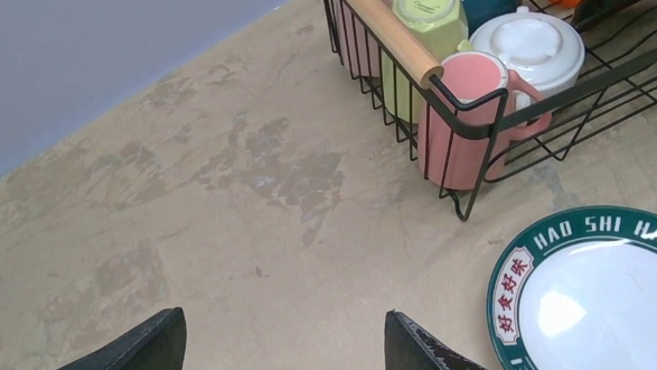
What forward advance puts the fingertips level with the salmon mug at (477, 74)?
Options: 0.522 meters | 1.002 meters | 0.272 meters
0.272 meters
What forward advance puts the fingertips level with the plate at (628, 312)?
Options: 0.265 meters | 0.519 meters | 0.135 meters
0.135 meters
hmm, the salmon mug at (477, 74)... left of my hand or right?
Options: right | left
right
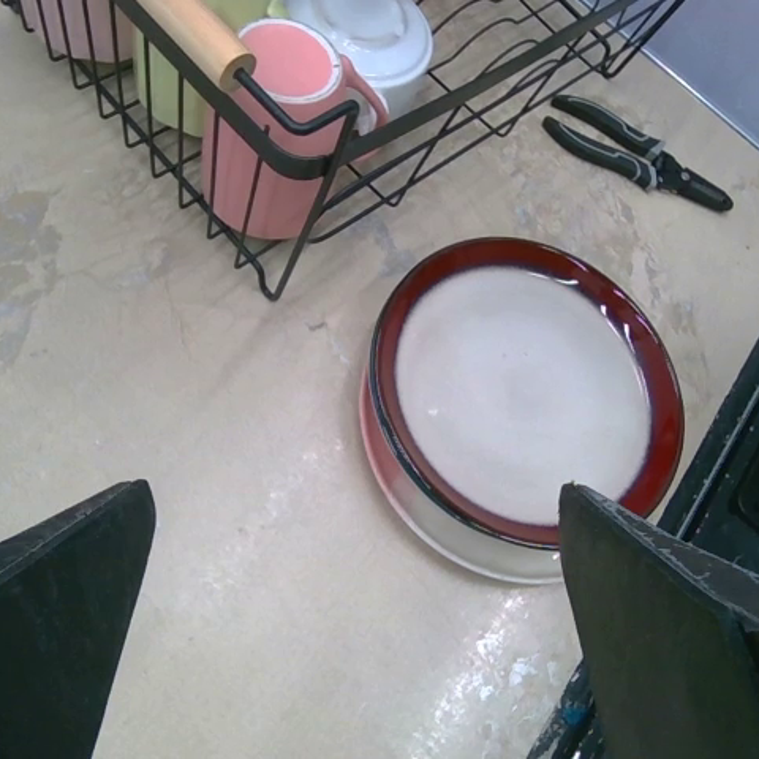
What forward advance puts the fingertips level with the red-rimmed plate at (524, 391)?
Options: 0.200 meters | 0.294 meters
0.200 meters
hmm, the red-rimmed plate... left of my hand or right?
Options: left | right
right
